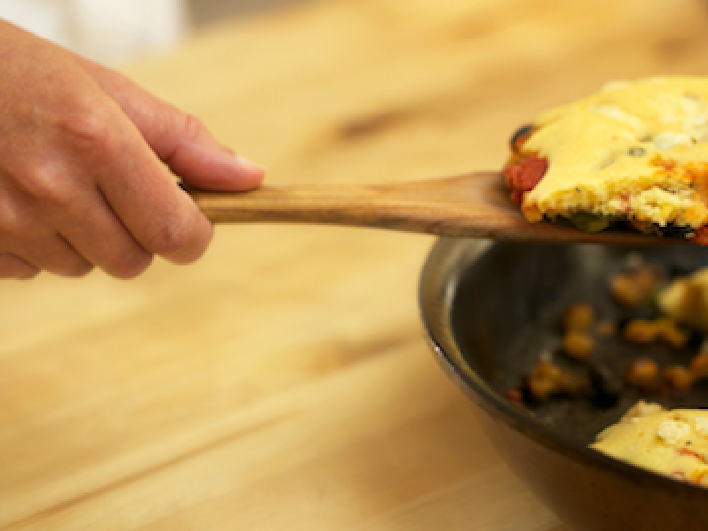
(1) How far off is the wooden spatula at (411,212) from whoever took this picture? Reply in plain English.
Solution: Close to 466 mm.
